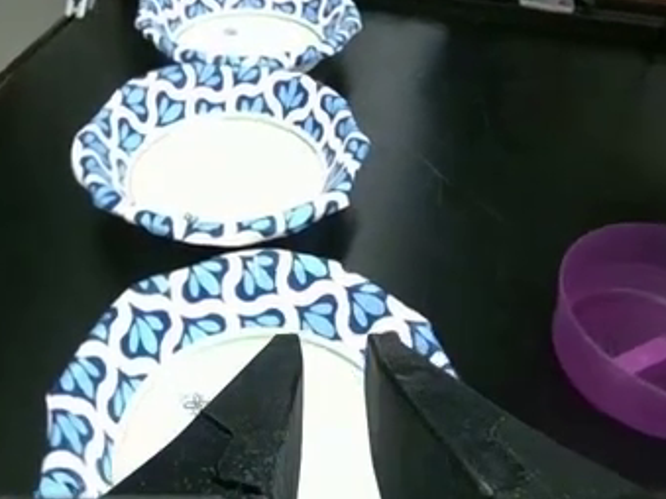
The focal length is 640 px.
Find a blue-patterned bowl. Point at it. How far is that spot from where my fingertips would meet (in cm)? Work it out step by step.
Where the fingertips would meet: at (348, 374), depth ≈ 10.9 cm
Blue-patterned bowl: at (260, 14), depth ≈ 60.0 cm
Ahead = object depth - fingertip depth = 60.0 - 10.9 = 49.1 cm
Right of the fingertips ≈ -3.4 cm
Down from the fingertips ≈ -25.4 cm
Total distance = √(ahead² + right² + down²) = √(49.1² + (-3.4)² + (-25.4)²) = 55.4 cm
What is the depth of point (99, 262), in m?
0.389
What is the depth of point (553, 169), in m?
0.463
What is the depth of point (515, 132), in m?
0.494
